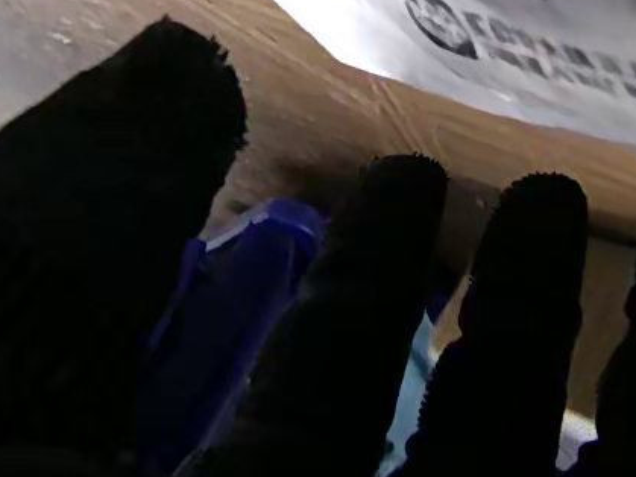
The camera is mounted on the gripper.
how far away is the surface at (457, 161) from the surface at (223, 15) 71mm
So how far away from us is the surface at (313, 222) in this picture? 300mm
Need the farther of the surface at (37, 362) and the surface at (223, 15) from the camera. The surface at (223, 15)
